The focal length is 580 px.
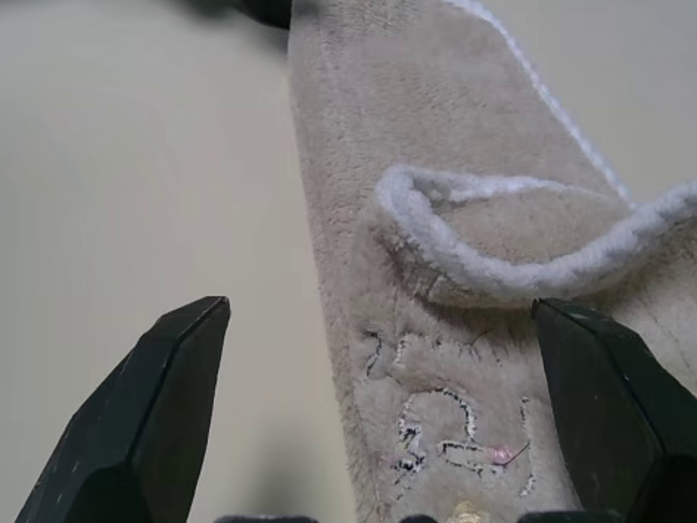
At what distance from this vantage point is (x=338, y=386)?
0.567 ft

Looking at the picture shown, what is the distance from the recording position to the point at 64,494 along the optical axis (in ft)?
0.227

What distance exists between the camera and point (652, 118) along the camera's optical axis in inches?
12.32

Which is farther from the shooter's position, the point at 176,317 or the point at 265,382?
the point at 265,382

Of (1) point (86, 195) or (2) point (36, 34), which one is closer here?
(1) point (86, 195)

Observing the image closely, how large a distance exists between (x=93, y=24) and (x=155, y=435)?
31.7cm

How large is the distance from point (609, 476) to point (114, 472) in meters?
0.073

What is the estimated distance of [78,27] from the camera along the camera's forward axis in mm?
323

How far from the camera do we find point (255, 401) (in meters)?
0.172

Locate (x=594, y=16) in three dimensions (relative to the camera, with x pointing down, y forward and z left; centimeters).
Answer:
(-16.5, 40.0, -16.6)

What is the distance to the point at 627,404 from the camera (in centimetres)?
8.7

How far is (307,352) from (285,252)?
0.150 feet

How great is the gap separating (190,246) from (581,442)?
0.503 feet

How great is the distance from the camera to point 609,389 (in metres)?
0.093

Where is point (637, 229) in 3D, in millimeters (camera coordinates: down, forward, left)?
(-9, 161, -78)

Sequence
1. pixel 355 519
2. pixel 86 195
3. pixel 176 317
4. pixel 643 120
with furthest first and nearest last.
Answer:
pixel 643 120, pixel 86 195, pixel 355 519, pixel 176 317

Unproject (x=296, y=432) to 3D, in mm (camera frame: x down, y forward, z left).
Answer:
(50, 166, 15)

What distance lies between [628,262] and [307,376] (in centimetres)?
9.8

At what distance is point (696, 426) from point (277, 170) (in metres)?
0.196

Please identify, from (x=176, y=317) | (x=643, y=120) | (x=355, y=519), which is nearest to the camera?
(x=176, y=317)

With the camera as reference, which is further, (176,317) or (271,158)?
(271,158)

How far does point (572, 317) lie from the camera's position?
0.362 feet

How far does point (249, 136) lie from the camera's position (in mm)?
264
